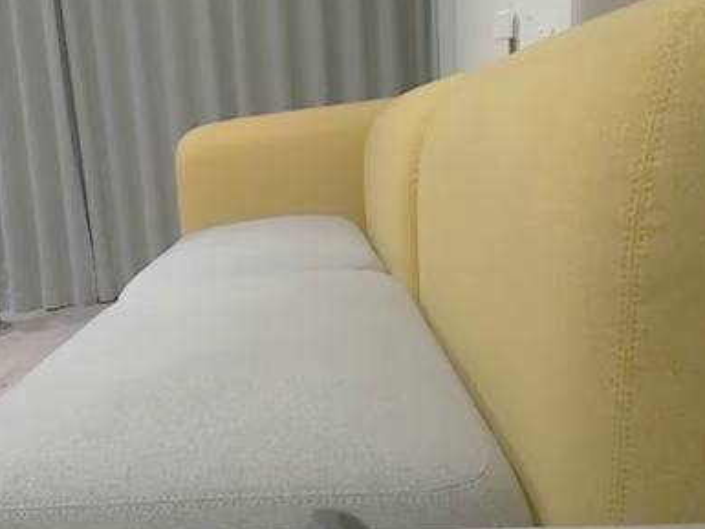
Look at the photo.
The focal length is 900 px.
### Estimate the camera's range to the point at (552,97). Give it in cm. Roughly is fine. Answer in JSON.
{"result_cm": 84}

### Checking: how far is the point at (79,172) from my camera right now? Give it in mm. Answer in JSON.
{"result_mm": 3819}

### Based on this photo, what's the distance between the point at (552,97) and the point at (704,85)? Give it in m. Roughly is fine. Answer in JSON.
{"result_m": 0.21}

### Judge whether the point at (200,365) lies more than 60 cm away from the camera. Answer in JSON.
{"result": true}

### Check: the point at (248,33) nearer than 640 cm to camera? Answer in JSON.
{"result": true}

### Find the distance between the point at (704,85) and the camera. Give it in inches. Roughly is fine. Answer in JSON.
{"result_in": 25}

